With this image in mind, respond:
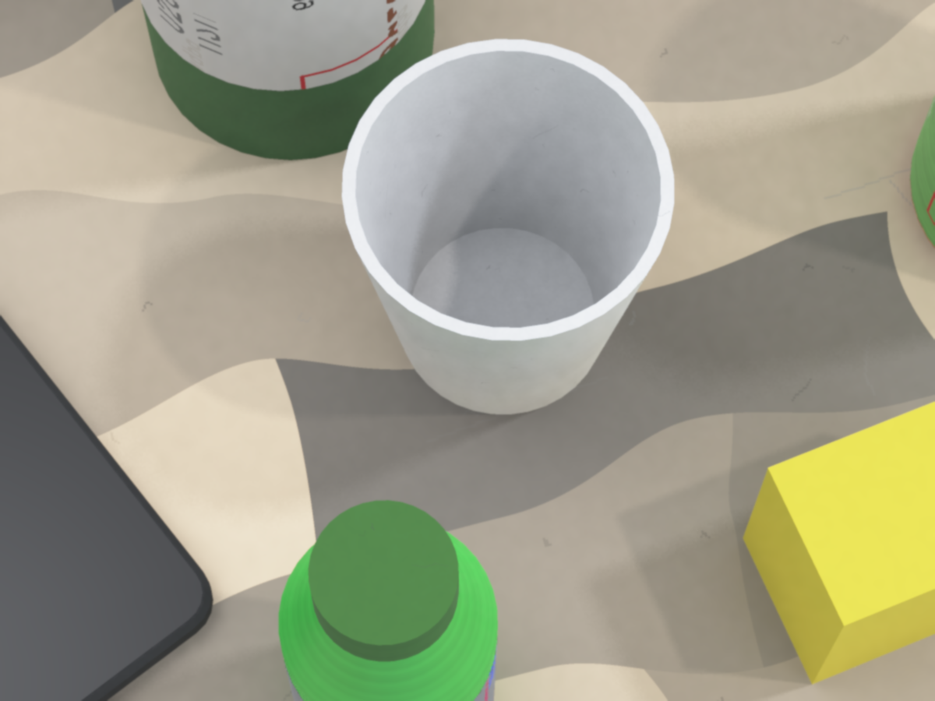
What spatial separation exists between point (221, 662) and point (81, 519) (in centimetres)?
4.9

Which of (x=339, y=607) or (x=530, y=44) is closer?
(x=339, y=607)

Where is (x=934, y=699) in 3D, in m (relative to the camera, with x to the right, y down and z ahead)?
(0.114, 0.085, 0.612)

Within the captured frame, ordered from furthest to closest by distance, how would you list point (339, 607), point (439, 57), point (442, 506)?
1. point (442, 506)
2. point (439, 57)
3. point (339, 607)

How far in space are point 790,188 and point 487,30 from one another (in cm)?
9.2

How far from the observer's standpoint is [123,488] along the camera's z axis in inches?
24.50

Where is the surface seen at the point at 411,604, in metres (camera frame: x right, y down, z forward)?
(-0.011, 0.050, 0.498)

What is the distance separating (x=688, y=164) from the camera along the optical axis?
2.180 ft

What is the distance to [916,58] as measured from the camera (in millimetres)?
676

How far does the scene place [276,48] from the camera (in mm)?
607

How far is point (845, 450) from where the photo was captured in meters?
0.578

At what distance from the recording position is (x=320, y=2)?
59.0cm

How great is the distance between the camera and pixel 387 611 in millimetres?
497

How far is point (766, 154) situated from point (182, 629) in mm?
198

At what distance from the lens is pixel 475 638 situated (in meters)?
0.524

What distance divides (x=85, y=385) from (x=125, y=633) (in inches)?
2.72

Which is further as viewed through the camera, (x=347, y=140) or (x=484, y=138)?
(x=347, y=140)
